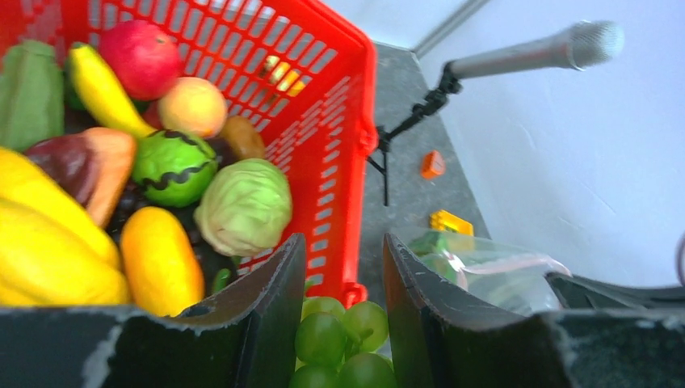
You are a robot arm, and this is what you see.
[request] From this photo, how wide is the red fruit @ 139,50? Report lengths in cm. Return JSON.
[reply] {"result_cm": 6.7}
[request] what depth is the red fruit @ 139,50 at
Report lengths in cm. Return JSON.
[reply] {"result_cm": 34.7}
